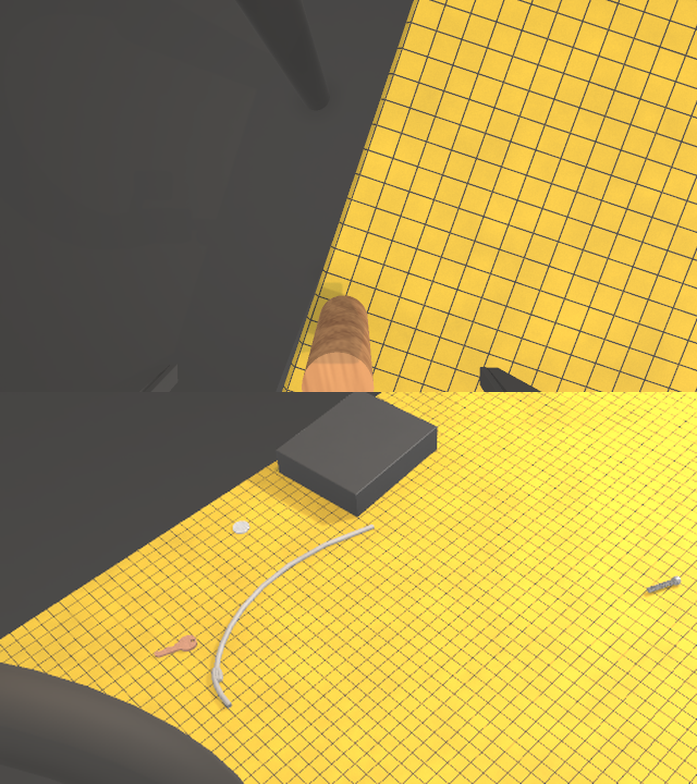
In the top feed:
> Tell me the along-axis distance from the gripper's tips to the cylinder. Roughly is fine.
approx. 37 millimetres
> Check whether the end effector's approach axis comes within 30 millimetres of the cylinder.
yep
